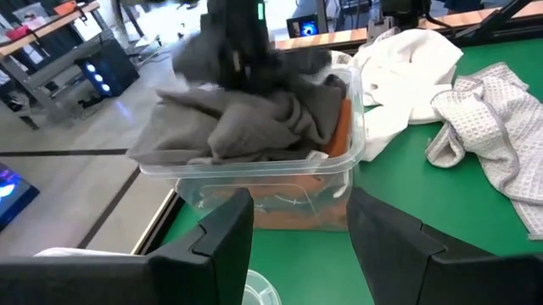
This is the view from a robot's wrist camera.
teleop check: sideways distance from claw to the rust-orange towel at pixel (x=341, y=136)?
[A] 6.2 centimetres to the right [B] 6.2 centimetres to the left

[A]

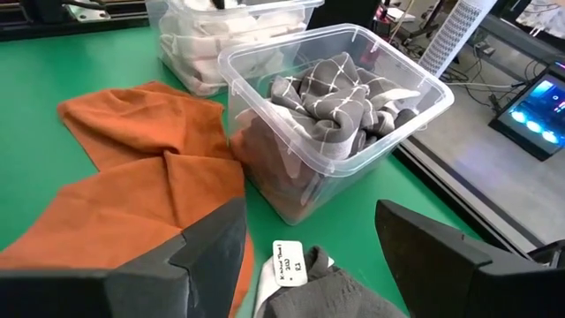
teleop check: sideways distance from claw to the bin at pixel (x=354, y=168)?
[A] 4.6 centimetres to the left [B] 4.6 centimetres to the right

[B]

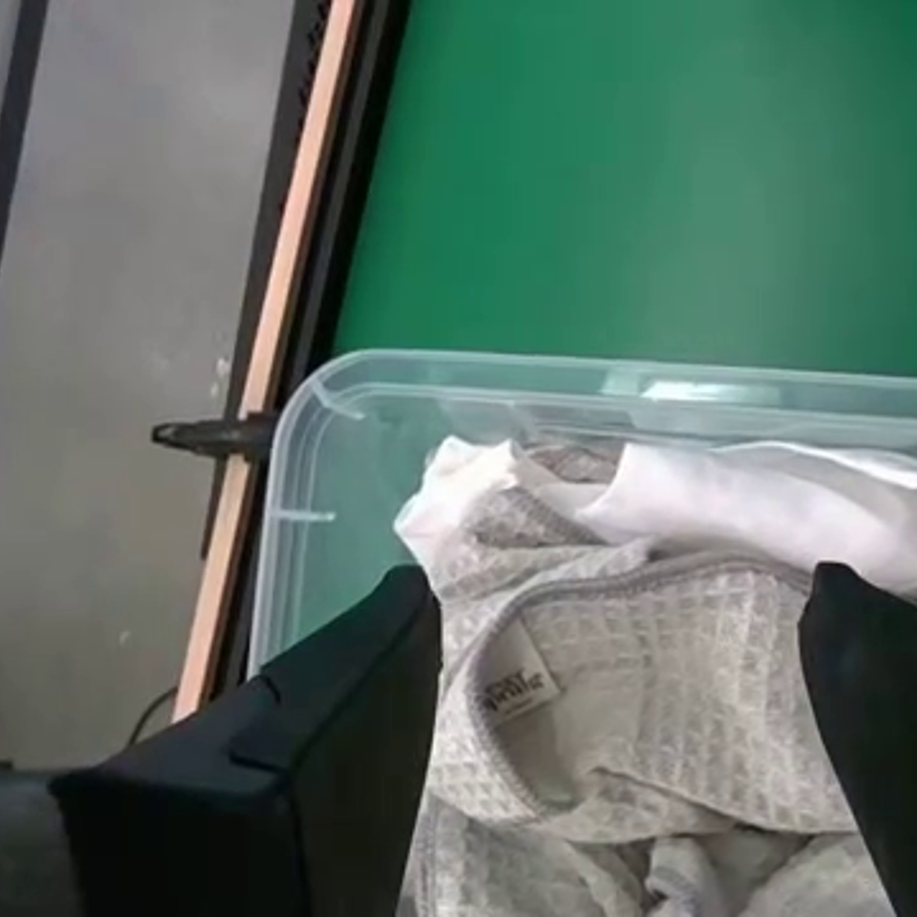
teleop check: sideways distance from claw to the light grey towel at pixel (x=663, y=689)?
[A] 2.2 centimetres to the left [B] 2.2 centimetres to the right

[B]

